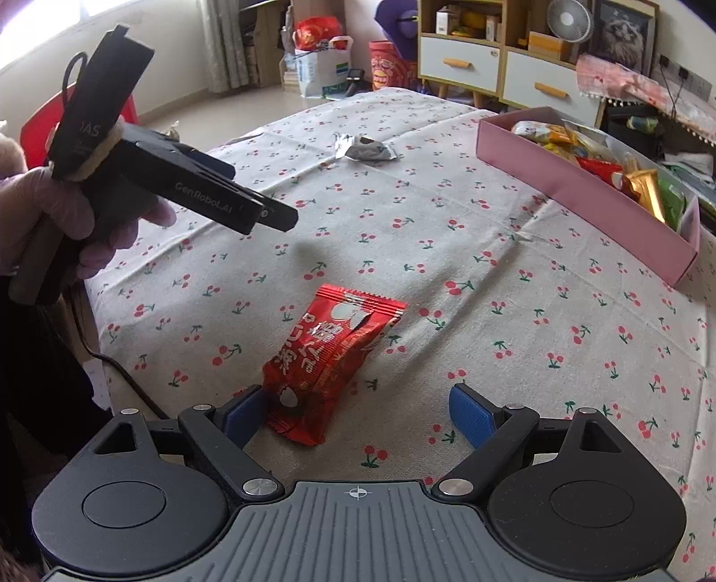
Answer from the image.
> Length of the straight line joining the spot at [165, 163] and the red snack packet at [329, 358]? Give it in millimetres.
~127 millimetres.
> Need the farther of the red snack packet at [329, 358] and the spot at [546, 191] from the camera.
The spot at [546, 191].
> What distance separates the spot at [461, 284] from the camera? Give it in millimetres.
~197 millimetres.
